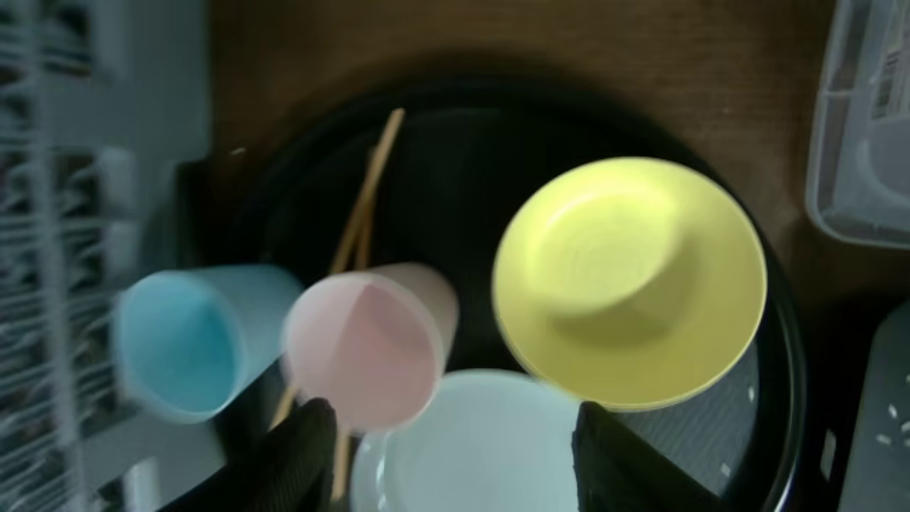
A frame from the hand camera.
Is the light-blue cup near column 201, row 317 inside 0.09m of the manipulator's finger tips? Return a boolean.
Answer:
False
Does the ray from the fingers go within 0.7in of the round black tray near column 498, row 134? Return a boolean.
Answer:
False
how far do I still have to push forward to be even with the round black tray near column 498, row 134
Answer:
The round black tray near column 498, row 134 is 193mm ahead.
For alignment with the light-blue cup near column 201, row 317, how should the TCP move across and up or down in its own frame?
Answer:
Move the gripper 142mm left and 69mm down.
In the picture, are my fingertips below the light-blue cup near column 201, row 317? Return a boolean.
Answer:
True.
